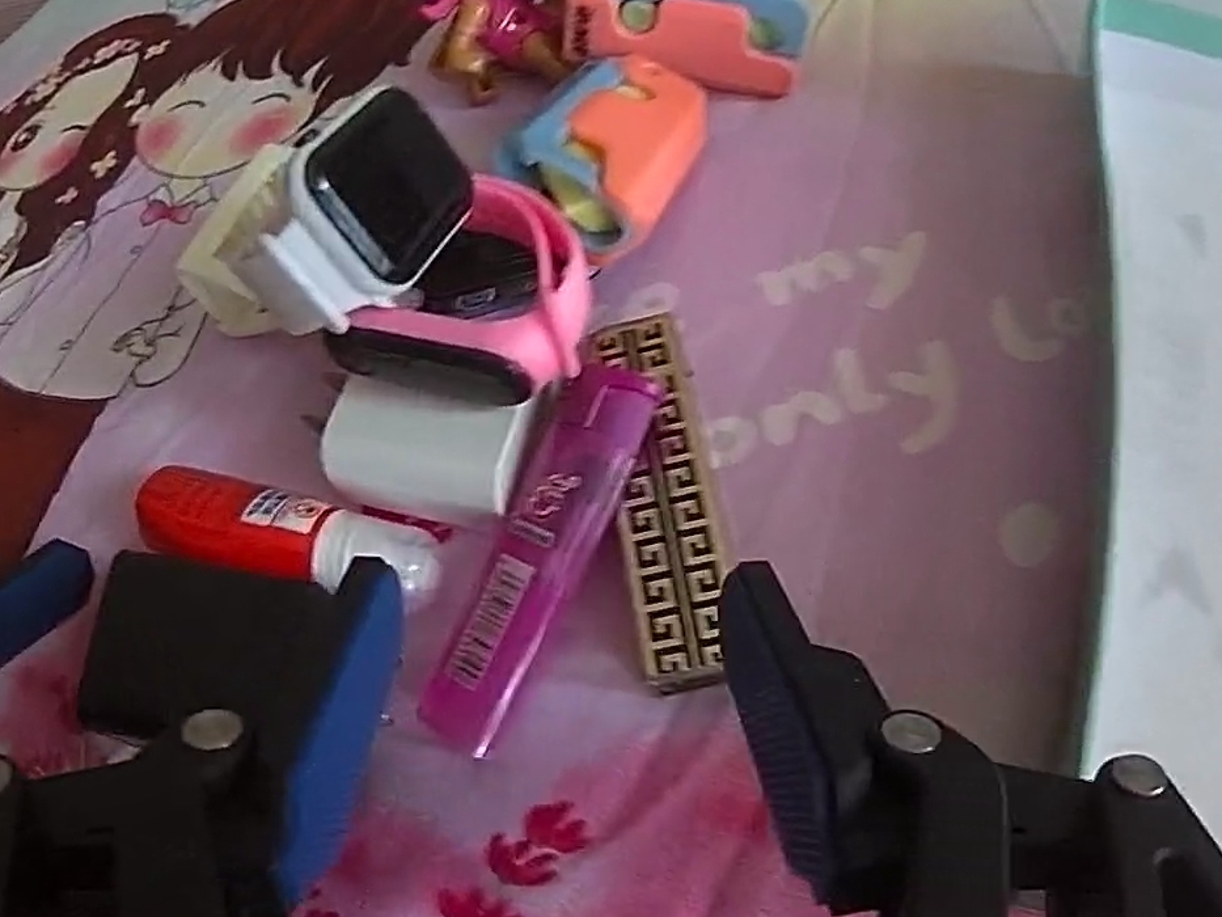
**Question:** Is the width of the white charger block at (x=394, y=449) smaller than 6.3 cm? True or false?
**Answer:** true

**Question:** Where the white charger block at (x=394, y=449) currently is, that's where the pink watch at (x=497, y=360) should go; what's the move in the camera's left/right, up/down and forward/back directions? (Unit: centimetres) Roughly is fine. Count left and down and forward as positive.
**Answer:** [2, 2, 1]

